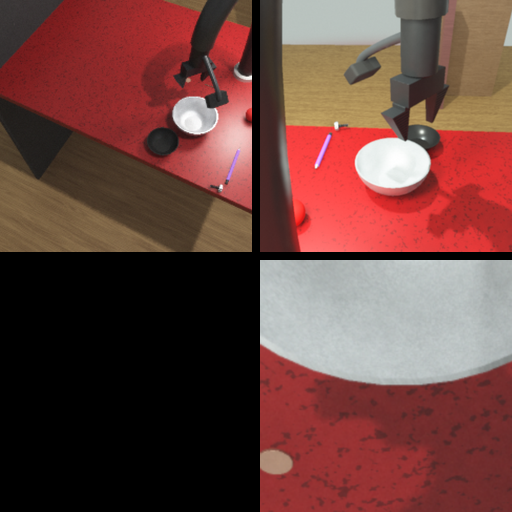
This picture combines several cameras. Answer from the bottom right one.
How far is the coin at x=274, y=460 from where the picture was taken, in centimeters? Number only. 31.8
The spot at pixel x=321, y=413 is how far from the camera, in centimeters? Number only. 29.6
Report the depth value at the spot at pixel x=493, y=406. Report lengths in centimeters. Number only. 29.3
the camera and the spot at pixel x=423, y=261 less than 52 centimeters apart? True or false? true
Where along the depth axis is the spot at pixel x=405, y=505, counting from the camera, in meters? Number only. 0.348
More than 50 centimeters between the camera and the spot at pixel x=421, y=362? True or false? false
